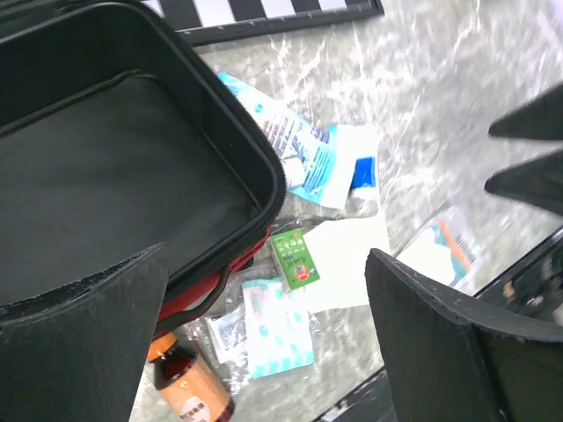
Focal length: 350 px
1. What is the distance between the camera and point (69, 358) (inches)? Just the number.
3.1
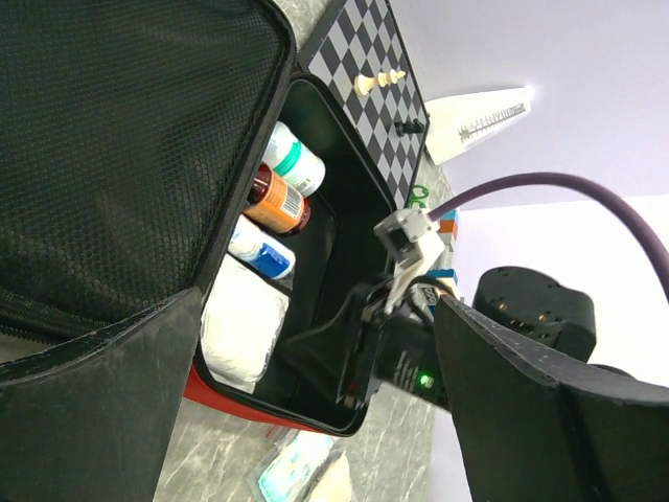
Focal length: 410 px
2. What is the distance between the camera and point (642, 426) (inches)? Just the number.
1.9
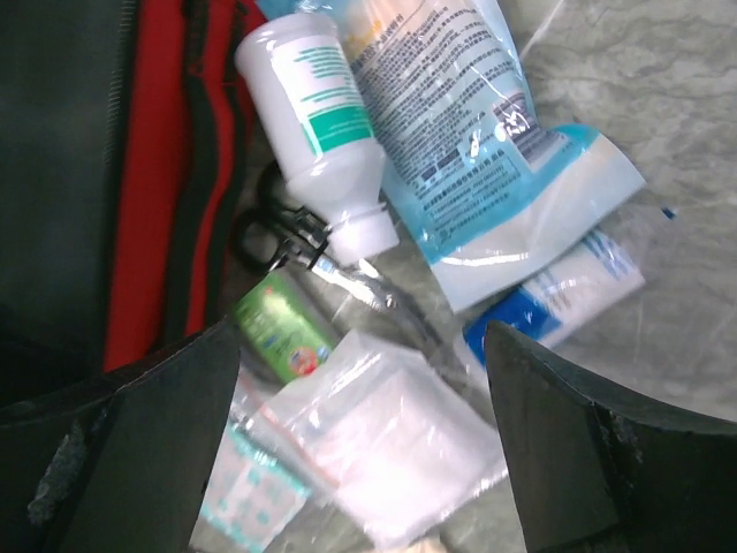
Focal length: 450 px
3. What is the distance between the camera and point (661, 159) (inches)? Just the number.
7.6
